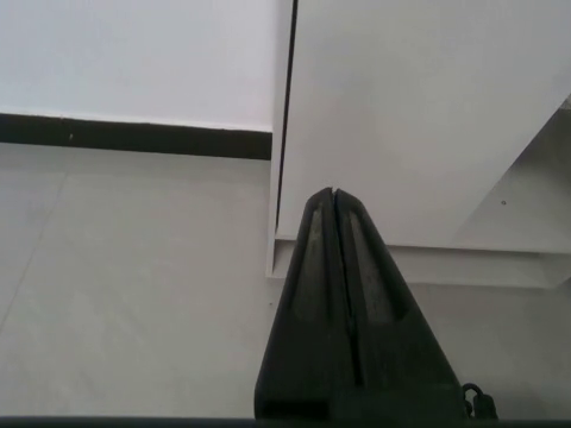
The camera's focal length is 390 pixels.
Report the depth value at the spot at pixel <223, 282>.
59.1cm
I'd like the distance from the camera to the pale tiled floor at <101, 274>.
58.4cm
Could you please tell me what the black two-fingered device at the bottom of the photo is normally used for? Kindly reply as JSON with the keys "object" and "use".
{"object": "gripper", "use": "grasping and holding objects"}
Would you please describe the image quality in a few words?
Slightly soft and grainy
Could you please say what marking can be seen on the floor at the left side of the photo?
A faint, thin straight line
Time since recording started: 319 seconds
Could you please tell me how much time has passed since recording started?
319 seconds
